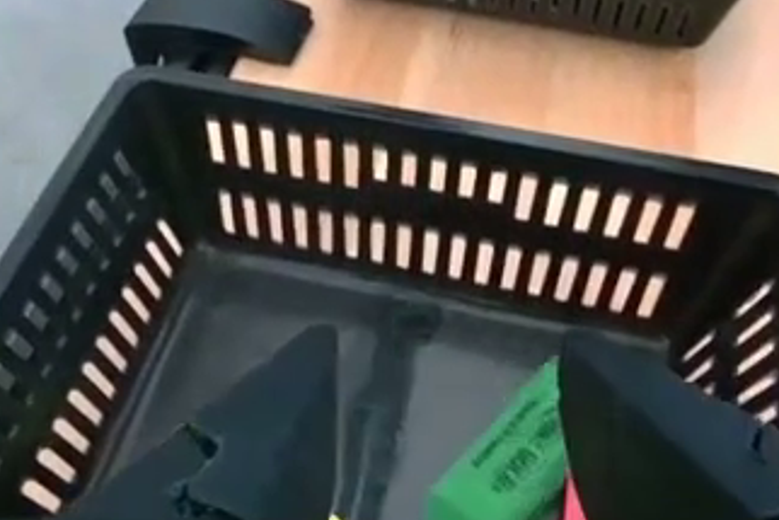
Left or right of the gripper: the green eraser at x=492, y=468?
I'm going with right.
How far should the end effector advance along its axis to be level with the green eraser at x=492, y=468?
4.8 centimetres or so.
